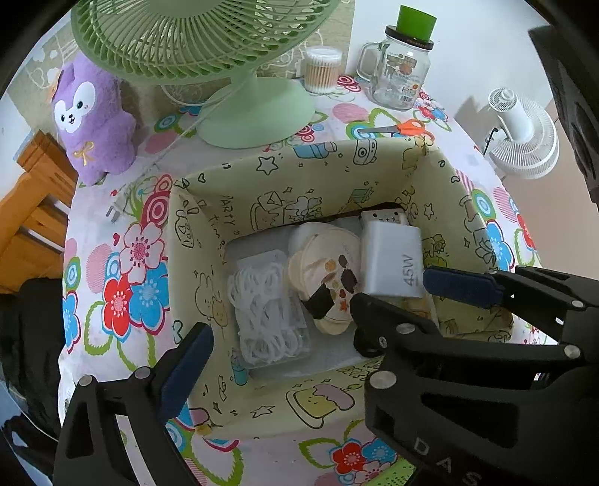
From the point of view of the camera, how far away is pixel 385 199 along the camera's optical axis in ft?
0.65

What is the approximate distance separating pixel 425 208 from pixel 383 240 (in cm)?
5.4

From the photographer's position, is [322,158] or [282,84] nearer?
[322,158]

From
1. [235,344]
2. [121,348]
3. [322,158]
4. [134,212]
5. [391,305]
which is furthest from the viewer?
[134,212]

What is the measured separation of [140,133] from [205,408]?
0.43 m

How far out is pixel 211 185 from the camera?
13.5 cm

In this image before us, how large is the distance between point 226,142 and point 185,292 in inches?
9.02

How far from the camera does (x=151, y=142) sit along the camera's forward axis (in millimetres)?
273

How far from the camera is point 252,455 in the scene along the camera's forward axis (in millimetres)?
155

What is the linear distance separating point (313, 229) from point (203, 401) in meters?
0.14

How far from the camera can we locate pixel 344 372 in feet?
0.48

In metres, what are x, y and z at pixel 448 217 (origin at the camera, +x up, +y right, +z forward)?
(0.033, 0.111, 0.146)

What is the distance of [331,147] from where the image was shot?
0.14 metres

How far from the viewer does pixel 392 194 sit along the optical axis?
0.19m

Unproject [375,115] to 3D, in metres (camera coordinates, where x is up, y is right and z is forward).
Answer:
(0.226, 0.114, 0.291)

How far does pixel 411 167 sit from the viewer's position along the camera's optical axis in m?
0.16

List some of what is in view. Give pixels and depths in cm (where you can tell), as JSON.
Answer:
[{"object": "wooden chair", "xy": [34, 209]}, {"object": "bagged white cable", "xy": [270, 314]}, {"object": "purple plush toy", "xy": [94, 120]}, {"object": "yellow-green cartoon-print box", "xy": [300, 157], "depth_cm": 13.5}, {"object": "green lid", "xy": [416, 24]}, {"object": "green desk fan", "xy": [255, 112], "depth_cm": 25.7}]

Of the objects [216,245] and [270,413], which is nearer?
[270,413]
